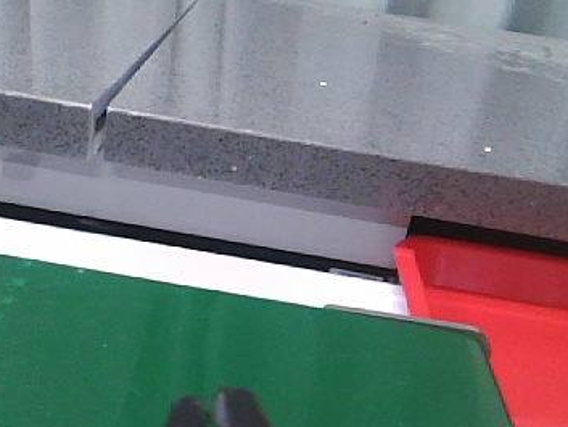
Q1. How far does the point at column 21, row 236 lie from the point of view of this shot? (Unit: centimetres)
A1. 52.3cm.

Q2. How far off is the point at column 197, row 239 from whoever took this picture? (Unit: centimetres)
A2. 56.1cm.

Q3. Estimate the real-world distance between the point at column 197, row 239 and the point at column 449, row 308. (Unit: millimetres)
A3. 179mm.

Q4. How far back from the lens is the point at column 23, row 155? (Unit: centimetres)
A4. 53.8cm.

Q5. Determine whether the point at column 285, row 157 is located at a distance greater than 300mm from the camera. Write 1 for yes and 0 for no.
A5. 1

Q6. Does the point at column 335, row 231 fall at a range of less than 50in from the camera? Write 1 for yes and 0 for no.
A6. 1

